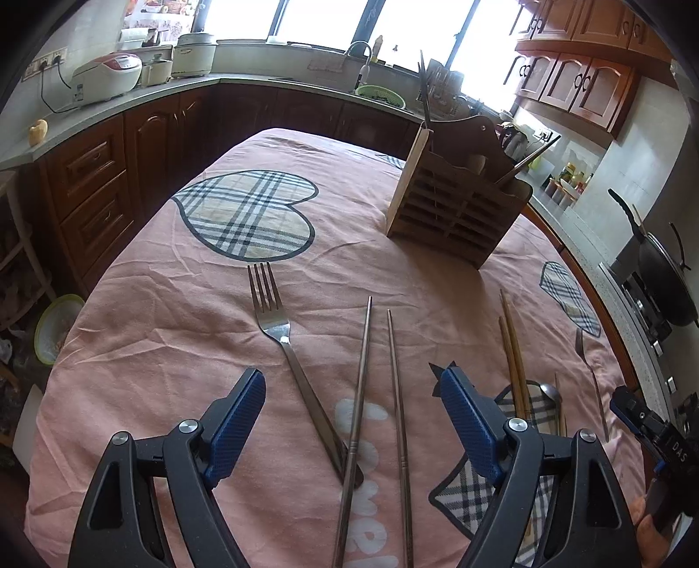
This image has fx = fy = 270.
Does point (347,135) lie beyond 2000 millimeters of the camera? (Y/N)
N

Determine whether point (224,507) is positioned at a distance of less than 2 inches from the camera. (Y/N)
N

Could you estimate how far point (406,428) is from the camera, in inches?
From where the picture was taken, point (406,428) is about 7.0 inches away.

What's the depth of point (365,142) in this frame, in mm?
Seen from the camera, point (365,142) lies at a depth of 1338 millimeters.

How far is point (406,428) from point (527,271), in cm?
The distance separating point (406,428) and point (527,271) is roughly 39.5 centimeters.

